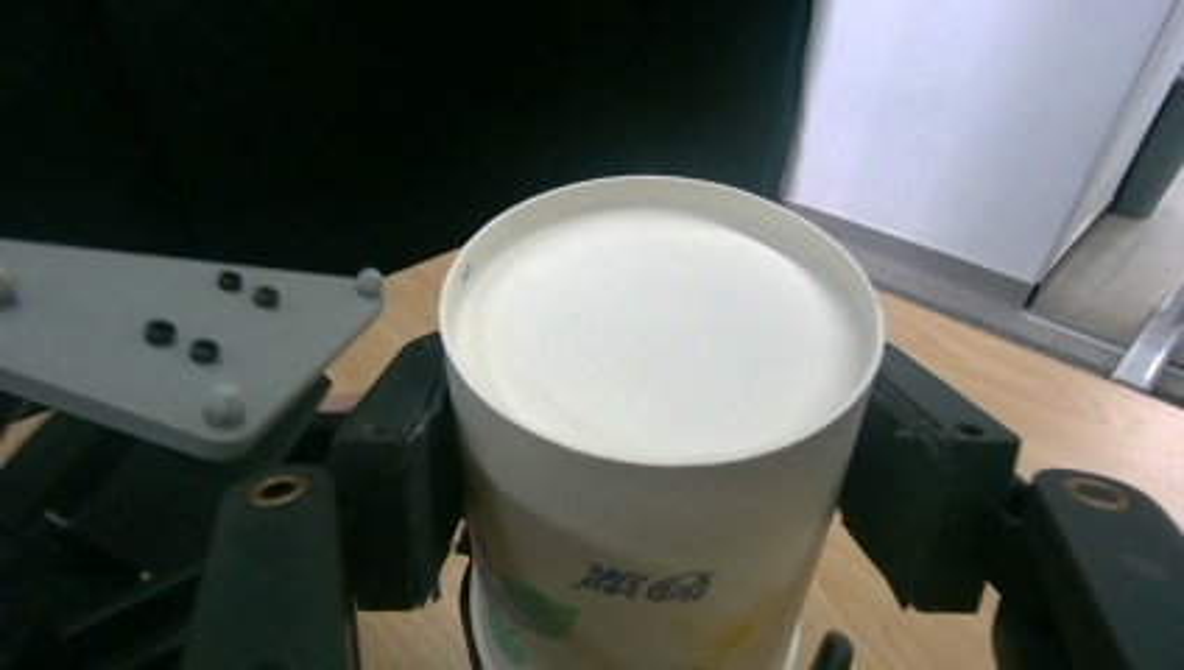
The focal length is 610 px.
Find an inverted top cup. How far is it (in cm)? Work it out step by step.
Location: (657, 347)
Edges: (459, 422), (861, 422)
Apparent size = 861 - 459 = 402 px
Actual size ~ 4.7 cm
Distance = focal length * actual size / apparent size = 610 * 4.7 / 402 = 7.1 cm
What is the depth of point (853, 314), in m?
0.078
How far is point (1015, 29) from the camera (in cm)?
133.4
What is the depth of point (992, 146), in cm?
146.0
